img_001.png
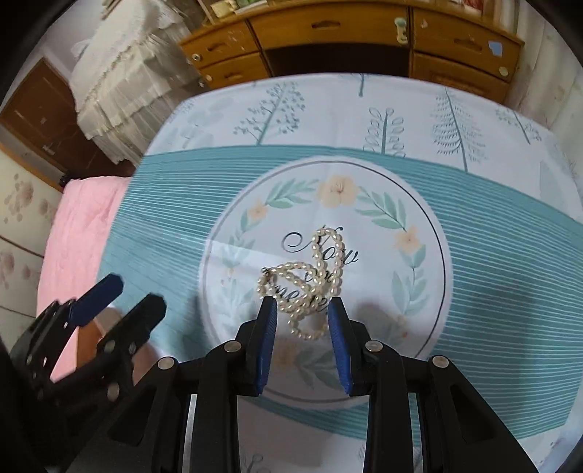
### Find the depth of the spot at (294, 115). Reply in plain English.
About 224 millimeters from the camera.

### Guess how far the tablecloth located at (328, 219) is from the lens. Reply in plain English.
176 millimeters.

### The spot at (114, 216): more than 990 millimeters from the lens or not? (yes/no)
No.

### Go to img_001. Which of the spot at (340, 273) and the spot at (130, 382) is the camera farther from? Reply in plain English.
The spot at (340, 273) is more distant.

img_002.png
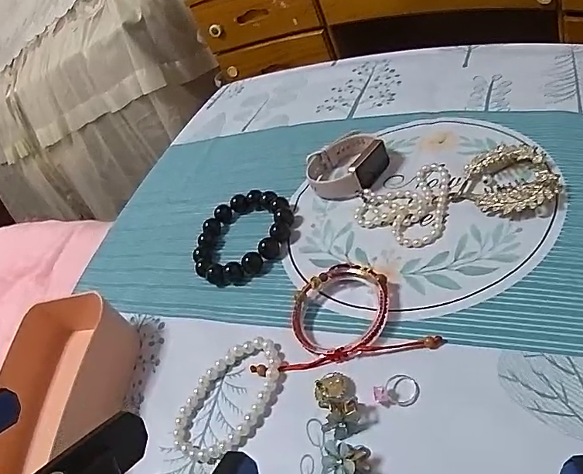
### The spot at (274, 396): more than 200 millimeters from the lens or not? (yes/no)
Yes.

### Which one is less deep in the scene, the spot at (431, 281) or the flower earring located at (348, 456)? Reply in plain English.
the flower earring located at (348, 456)

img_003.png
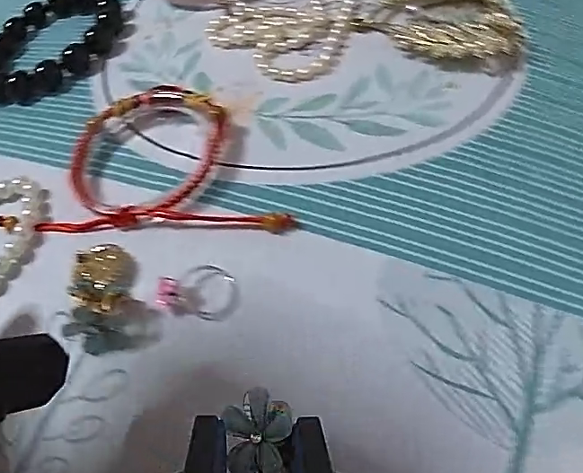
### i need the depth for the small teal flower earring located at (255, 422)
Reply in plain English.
Roughly 120 millimeters from the viewpoint.

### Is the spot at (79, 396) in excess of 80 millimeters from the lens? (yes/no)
Yes.

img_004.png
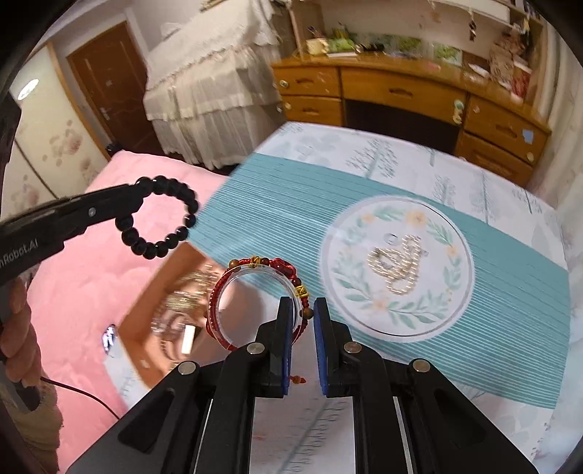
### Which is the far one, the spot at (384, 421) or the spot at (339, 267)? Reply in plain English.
The spot at (339, 267) is farther.

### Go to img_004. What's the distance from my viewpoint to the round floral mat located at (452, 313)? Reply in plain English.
Around 212 millimeters.

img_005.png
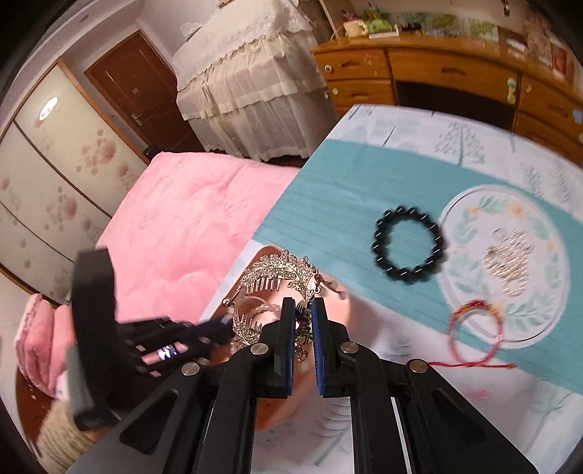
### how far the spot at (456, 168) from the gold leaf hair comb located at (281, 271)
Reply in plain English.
It's about 299 millimeters.

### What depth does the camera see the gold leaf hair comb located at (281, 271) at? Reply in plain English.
145 millimeters or so.

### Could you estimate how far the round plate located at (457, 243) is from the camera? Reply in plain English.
It's about 214 millimeters away.

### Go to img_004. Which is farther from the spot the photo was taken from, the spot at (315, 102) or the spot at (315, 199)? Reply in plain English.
The spot at (315, 102) is more distant.

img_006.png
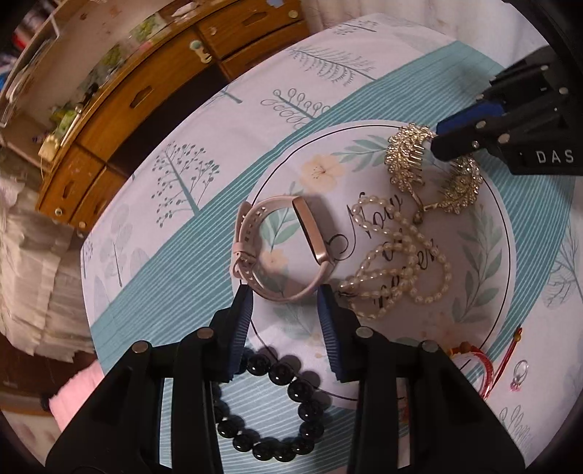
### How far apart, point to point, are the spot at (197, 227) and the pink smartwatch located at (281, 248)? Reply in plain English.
That's roughly 77 millimeters.

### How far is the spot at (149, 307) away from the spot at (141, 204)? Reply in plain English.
I get 118 millimeters.

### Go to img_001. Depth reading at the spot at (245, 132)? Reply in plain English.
It's 234 millimeters away.

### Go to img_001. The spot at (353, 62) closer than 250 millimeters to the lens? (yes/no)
No.

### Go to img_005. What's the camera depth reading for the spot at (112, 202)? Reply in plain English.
About 1743 millimeters from the camera.

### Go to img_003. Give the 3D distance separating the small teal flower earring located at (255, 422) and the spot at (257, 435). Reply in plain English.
roughly 3 millimeters

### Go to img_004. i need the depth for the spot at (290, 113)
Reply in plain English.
About 981 millimeters.

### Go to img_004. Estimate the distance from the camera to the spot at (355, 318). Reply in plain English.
Close to 236 millimeters.

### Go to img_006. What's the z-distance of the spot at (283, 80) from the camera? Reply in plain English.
I'd estimate 209 millimeters.

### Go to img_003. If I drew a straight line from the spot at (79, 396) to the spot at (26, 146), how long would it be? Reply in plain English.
Estimated: 124 millimeters.

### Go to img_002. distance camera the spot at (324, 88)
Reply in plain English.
517 millimeters from the camera.

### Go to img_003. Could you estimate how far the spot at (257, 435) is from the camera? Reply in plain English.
Somewhere near 119 millimeters.

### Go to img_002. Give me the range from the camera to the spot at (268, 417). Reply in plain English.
About 253 millimeters.

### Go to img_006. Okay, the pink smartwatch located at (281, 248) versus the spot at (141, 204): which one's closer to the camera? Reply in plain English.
It looks like the pink smartwatch located at (281, 248) is nearer.

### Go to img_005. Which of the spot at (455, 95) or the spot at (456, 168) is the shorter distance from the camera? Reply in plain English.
The spot at (456, 168) is the nearer one.

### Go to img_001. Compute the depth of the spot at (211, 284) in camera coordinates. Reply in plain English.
The depth is 184 millimeters.

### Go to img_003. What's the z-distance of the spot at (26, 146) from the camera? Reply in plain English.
221 millimeters or so.

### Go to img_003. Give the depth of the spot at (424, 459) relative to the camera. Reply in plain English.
It's about 132 millimeters away.

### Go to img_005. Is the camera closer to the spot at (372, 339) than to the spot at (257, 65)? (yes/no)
Yes.

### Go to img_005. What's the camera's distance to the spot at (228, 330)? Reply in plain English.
Approximately 185 millimeters.

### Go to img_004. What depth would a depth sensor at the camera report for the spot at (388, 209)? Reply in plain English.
304 millimeters from the camera.

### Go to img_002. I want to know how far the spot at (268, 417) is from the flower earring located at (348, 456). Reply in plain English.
Roughly 56 millimeters in a straight line.

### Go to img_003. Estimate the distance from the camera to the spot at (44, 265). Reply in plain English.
Depth: 182 millimeters.

